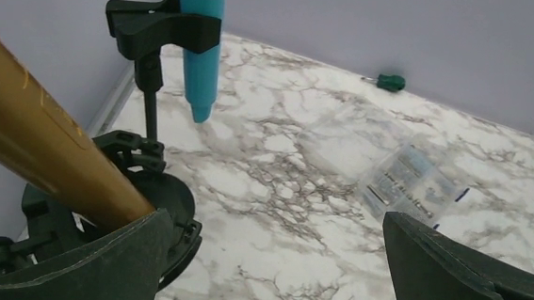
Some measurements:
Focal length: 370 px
If the photo were rotated 90 degrees clockwise, would the blue microphone at [202, 71] appear below or above the gold microphone at [49, 166]?
Answer:
Below.
To guard the gold microphone at [49, 166] against a sideways collision with the blue microphone at [202, 71], on which side of the gold microphone at [49, 166] should a bumper go, right or left?
Answer:
Right.
If objects in the photo were listed from top to bottom, which of the gold microphone at [49, 166] or the blue microphone at [202, 71] would come later?
Answer:
The gold microphone.
